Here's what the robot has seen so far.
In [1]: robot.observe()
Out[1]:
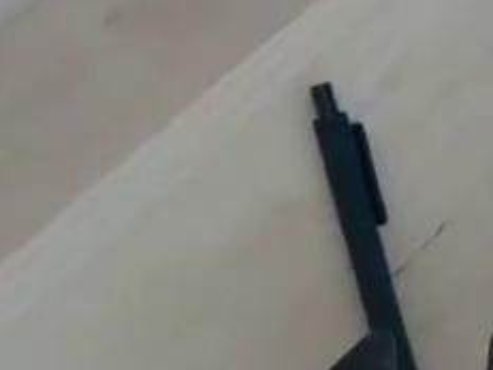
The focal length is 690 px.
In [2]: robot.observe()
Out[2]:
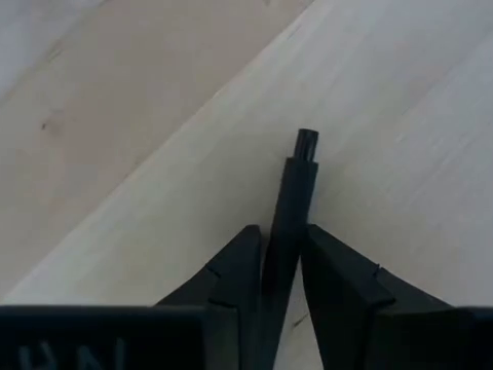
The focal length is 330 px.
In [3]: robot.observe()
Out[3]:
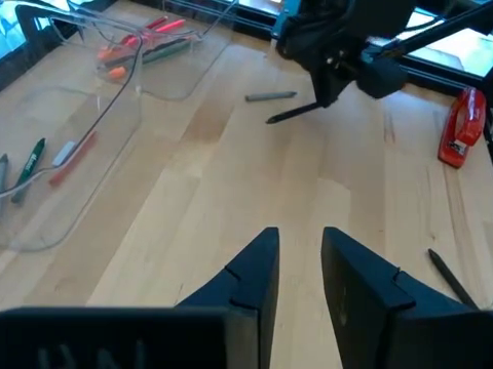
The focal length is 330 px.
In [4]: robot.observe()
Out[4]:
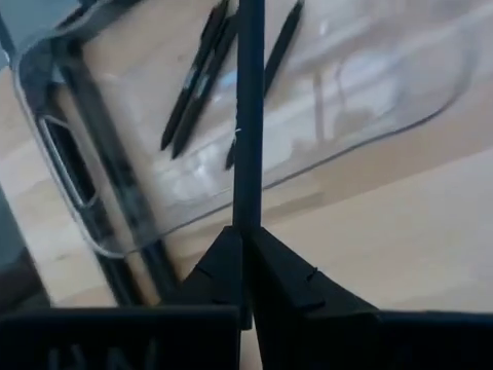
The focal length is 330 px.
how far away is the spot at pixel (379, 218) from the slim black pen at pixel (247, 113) 19.9cm
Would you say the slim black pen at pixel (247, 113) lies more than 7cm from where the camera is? yes
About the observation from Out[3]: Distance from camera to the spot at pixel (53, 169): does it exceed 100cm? no
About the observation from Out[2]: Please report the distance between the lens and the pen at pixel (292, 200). 9.7cm
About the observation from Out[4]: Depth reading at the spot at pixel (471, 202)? 26.1cm
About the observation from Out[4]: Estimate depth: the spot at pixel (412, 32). 25.5cm
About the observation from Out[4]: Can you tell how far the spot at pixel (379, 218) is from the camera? 28.0cm
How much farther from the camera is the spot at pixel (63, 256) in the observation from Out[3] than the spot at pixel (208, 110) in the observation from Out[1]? 12.9cm
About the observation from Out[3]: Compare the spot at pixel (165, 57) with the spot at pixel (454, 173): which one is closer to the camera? the spot at pixel (454, 173)
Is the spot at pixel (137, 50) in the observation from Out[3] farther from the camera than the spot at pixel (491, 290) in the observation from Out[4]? yes
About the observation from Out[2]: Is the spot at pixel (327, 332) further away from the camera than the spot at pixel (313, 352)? no
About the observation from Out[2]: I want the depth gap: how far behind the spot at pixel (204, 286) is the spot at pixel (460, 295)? 3.5cm
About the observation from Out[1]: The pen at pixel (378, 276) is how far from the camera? 19.7cm
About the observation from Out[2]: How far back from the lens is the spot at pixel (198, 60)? 10.2cm
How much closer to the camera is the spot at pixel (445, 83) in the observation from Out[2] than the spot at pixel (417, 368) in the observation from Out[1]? 9.5cm
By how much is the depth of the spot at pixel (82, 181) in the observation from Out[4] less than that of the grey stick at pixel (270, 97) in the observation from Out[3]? 19.4cm
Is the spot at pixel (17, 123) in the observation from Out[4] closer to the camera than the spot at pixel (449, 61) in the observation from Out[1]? no
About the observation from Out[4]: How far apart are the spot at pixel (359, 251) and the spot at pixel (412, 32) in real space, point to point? 17.3cm
